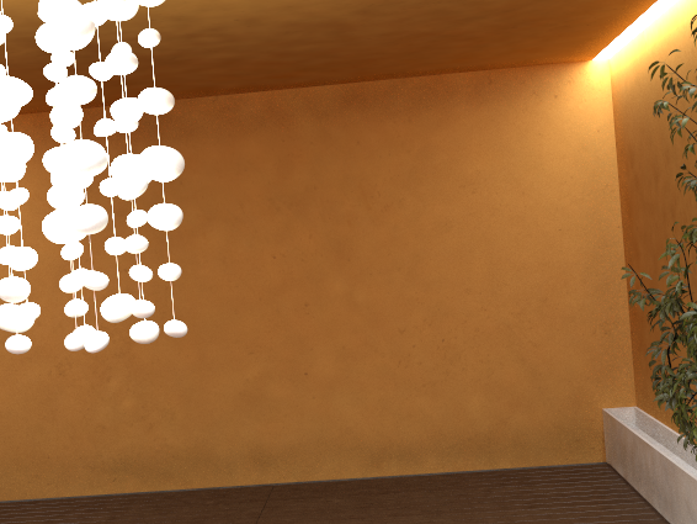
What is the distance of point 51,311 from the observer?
8412 millimetres

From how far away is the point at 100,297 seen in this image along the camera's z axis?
8402 mm

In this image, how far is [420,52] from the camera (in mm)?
7237

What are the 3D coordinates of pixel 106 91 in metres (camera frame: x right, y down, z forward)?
(-1.72, -1.21, 7.69)

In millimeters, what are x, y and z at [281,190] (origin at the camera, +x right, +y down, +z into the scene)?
(-515, -546, 8341)

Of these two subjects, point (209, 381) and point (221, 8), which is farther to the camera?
point (209, 381)

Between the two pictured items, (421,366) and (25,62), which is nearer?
(25,62)

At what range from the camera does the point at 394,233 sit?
8.31m

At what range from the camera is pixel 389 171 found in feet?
27.3

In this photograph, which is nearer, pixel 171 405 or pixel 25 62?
pixel 25 62

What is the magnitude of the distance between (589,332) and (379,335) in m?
1.56

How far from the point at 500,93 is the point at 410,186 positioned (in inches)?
38.1

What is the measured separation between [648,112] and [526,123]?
124 centimetres

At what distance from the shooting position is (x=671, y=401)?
5.44 metres

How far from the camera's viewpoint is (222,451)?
330 inches

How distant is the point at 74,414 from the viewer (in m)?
8.42

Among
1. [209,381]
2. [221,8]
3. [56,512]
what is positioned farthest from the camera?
[209,381]

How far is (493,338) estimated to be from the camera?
830cm

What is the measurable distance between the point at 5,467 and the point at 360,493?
286 cm

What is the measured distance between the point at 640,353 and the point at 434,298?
1.54 metres

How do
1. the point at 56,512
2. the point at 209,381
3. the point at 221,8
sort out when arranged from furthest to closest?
the point at 209,381 → the point at 56,512 → the point at 221,8

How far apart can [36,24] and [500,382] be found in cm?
448

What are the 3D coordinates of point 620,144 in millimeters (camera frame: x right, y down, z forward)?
(1983, -856, 8100)
